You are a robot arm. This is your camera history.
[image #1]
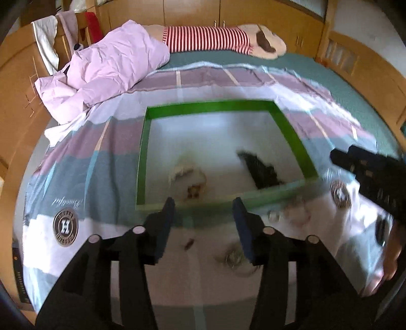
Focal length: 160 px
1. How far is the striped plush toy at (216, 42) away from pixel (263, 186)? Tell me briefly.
Around 888 millimetres.
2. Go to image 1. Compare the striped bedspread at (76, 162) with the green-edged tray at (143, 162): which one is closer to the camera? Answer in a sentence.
The green-edged tray is closest.
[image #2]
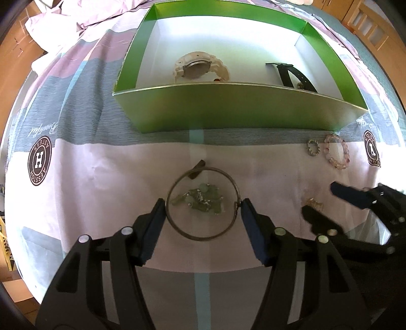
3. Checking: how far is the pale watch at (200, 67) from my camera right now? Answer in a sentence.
The depth is 157 millimetres.
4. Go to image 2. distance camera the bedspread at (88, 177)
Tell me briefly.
Approximately 145 millimetres.
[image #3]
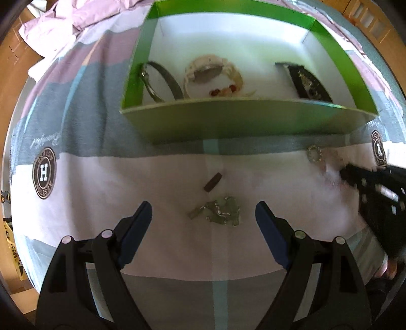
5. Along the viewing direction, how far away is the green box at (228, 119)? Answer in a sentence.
The depth is 116 millimetres.
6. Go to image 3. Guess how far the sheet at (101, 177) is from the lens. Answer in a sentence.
I'd estimate 148 millimetres.
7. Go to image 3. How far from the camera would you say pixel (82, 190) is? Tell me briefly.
About 142 millimetres from the camera.
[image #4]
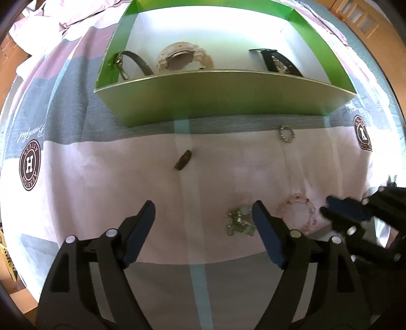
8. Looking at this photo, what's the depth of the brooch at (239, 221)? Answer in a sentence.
The brooch at (239, 221) sits about 144 millimetres away.
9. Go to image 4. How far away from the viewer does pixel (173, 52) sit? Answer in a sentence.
That's 135 millimetres.
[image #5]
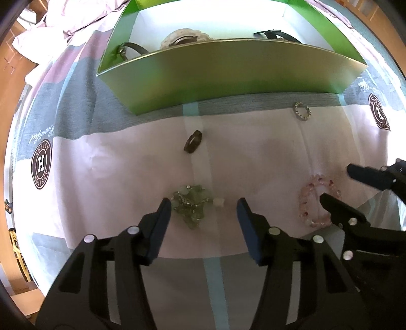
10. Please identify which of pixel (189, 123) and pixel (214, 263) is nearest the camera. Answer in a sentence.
Pretty sure it's pixel (214, 263).
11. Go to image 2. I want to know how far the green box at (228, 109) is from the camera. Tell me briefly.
128 millimetres or so.
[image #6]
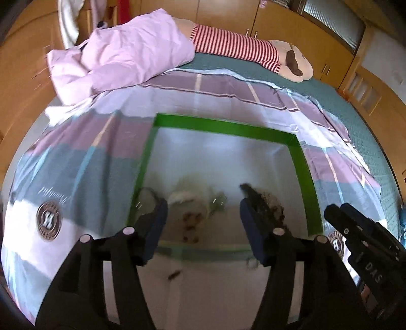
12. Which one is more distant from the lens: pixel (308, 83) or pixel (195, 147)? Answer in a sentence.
That's pixel (308, 83).
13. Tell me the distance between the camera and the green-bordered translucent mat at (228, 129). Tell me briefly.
About 284 millimetres.
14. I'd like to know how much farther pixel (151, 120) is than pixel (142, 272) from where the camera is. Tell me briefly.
177 millimetres more distance.
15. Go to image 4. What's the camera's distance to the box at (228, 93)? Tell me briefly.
Close to 121 millimetres.
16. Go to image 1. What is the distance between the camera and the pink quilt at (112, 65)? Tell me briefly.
Close to 400 millimetres.
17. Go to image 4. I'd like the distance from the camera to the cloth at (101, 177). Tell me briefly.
About 141 millimetres from the camera.
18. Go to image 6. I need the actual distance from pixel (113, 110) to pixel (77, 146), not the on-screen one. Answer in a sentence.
It comes to 136 millimetres.
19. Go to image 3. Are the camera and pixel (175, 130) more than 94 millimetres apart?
Yep.
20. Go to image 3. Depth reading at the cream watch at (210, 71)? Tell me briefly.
Looks like 148 millimetres.
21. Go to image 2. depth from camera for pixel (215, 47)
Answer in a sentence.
Its depth is about 203 millimetres.
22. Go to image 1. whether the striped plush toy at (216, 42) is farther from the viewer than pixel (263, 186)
Yep.
